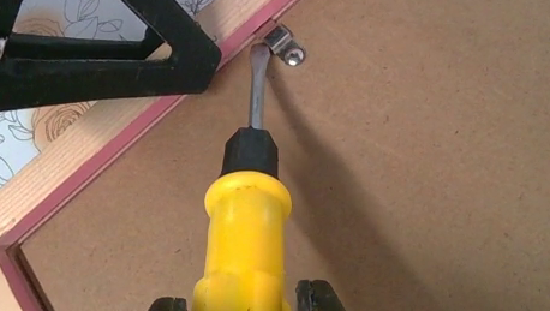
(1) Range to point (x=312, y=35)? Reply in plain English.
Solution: The camera sees point (x=312, y=35) at a depth of 0.166 metres.
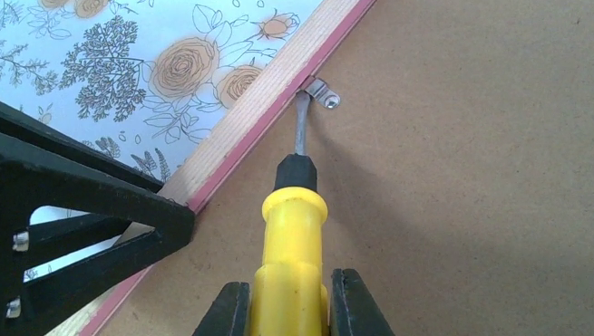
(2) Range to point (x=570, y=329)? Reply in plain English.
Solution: The camera sees point (x=570, y=329) at a depth of 0.116 metres.
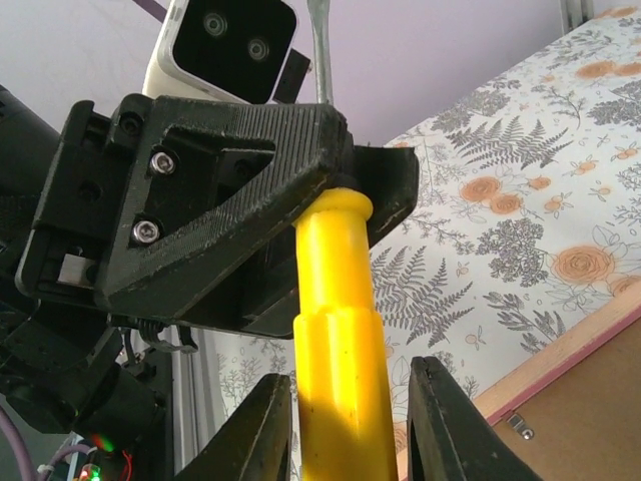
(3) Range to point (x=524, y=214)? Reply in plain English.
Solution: The camera sees point (x=524, y=214) at a depth of 0.396 metres.
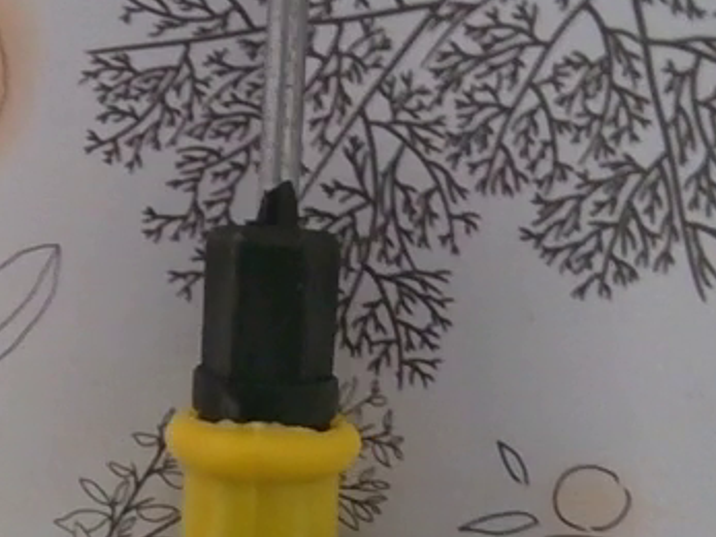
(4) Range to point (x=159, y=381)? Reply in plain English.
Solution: The camera sees point (x=159, y=381) at a depth of 0.098 metres.
